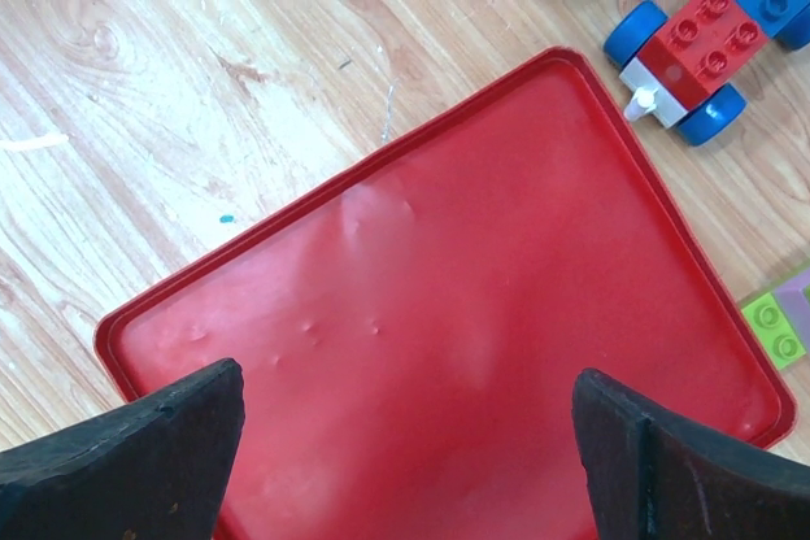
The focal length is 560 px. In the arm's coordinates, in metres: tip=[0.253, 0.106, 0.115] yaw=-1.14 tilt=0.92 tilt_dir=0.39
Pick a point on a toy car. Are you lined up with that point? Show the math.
Toy car: pixel (676, 55)
Going straight down, the gripper lands at: (405, 359)
Offset right in the picture: about 0.103 m
Offset up in the picture: about 0.116 m
Picture right, in the arm's axes = (cos(yaw), sin(yaw)) = (cos(-1.14), sin(-1.14)) = (0.418, -0.909)
Picture up, in the arm's axes = (-sin(yaw), cos(yaw)) = (0.909, 0.418)
Move = offset right * picture right + offset up * picture up = 0.103 * (0.418, -0.909) + 0.116 * (0.909, 0.418) = (0.148, -0.045) m
Goal = tip + move = (0.253, 0.106) + (0.148, -0.045) = (0.401, 0.061) m
Length of the move = sqrt(0.148^2 + (-0.045)^2) = 0.155 m
Lined up (within 0.02 m)? 0.155 >= 0.02, so no
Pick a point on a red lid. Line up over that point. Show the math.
Red lid: pixel (486, 266)
Going straight down, the gripper lands at: (405, 359)
Offset right in the picture: about 0.037 m
Offset up in the picture: about 0.041 m
Picture right, in the arm's axes = (cos(yaw), sin(yaw)) = (cos(-1.14), sin(-1.14)) = (0.418, -0.909)
Picture up, in the arm's axes = (-sin(yaw), cos(yaw)) = (0.909, 0.418)
Move = offset right * picture right + offset up * picture up = 0.037 * (0.418, -0.909) + 0.041 * (0.909, 0.418) = (0.053, -0.016) m
Goal = tip + move = (0.253, 0.106) + (0.053, -0.016) = (0.306, 0.090) m
Length of the move = sqrt(0.053^2 + (-0.016)^2) = 0.055 m
Already lined up (within 0.02 m)? 0.055 >= 0.02, so no
